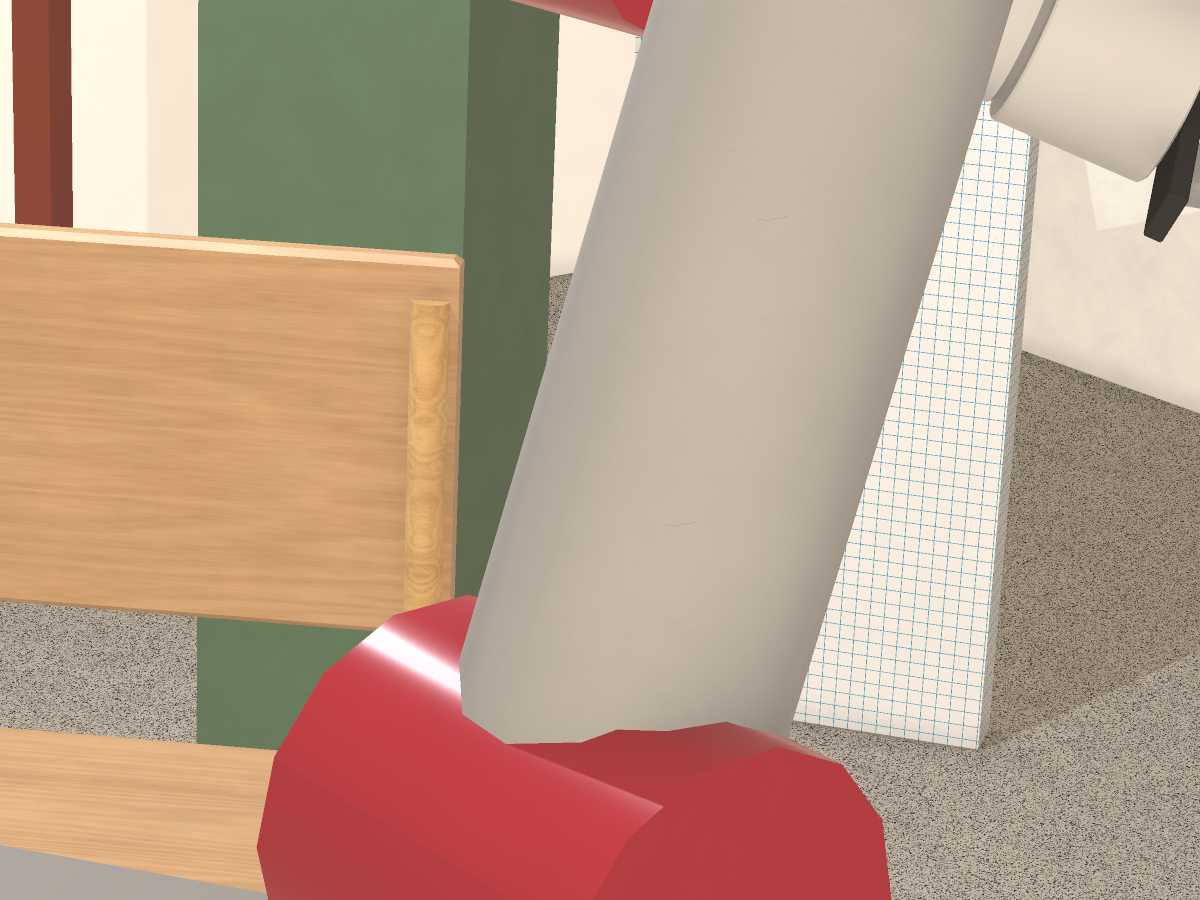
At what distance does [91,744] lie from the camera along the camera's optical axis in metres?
2.455

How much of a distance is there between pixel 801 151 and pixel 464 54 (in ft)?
7.905

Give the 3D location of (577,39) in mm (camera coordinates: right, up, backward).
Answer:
(-36, 652, -5260)

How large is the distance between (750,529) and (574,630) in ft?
0.157

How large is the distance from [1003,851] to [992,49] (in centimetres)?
268.7

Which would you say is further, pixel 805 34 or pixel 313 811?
pixel 313 811

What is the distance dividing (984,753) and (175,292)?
1554mm

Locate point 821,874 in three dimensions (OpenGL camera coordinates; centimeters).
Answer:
(5.3, -10.2, -79.5)

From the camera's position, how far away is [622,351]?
77.6cm

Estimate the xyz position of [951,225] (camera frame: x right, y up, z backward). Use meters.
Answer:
(0.368, 0.235, -3.469)

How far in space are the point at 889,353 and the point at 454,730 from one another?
13.8 centimetres

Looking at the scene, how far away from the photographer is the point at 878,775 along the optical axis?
3.573 metres

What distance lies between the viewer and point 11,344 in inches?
93.04

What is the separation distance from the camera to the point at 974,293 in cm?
348.4

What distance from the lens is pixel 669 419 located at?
30.33 inches

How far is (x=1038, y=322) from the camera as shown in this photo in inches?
198.78

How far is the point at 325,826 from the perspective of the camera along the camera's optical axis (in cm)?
81.1

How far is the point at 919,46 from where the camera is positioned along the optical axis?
0.765 metres

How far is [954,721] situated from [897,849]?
0.901ft
